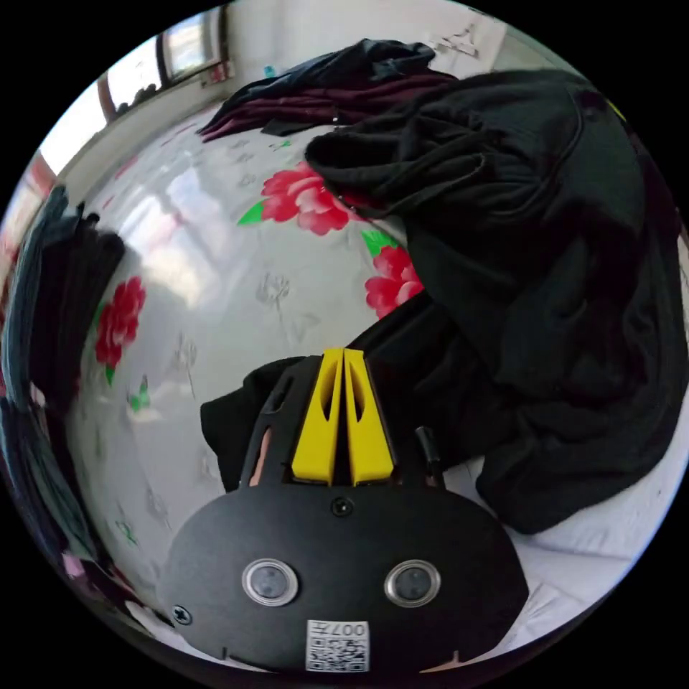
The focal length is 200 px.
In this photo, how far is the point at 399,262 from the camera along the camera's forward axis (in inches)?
8.71

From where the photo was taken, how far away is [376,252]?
0.729 feet

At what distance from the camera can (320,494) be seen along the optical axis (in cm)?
4.9
